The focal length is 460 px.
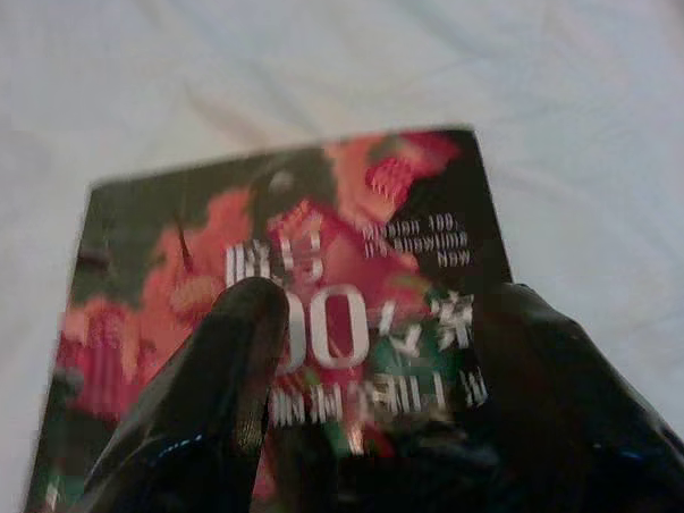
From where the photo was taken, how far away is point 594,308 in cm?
13.8

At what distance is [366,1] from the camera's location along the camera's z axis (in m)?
0.215

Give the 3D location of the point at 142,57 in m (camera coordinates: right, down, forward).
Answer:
(-0.094, -0.093, 0.213)

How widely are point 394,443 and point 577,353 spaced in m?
0.050

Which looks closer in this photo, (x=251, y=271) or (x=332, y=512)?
(x=332, y=512)

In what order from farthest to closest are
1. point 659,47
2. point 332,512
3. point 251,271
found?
point 659,47 → point 251,271 → point 332,512

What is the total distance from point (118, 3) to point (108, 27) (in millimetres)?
18

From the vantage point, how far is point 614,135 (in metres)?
0.167

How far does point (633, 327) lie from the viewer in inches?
5.33

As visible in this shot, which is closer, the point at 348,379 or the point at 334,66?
the point at 348,379

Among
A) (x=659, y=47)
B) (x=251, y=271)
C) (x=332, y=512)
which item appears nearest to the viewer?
(x=332, y=512)

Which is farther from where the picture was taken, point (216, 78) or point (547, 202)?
point (216, 78)

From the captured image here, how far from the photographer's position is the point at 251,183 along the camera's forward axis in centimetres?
14.7

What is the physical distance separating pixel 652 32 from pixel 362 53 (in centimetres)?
12.1

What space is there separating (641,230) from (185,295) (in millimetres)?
146

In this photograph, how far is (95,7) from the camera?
0.235 m

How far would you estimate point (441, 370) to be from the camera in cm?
10.9

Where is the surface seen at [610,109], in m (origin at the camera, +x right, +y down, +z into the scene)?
(0.102, -0.056, 0.173)

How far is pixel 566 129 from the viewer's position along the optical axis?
0.557ft

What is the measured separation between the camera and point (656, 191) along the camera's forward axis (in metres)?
0.156

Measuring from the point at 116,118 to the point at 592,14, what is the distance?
0.210 metres

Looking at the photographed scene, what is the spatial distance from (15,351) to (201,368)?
0.114 metres

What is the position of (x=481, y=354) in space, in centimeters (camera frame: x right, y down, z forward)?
(2.9, 2.1, 9.5)
